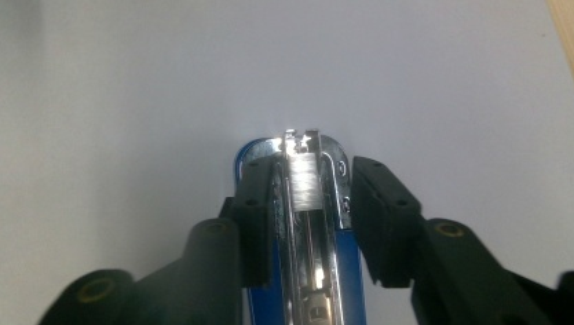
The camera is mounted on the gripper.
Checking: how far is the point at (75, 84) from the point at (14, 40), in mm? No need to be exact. 41 mm.
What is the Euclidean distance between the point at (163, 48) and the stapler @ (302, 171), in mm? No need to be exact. 109 mm.
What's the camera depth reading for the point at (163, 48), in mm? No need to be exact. 165 mm.
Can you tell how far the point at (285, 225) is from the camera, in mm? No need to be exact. 125 mm.
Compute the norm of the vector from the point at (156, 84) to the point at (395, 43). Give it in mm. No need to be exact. 142 mm.
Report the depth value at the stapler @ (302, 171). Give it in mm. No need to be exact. 124 mm.
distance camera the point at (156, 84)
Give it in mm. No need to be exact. 160 mm.
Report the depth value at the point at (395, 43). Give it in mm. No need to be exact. 181 mm.
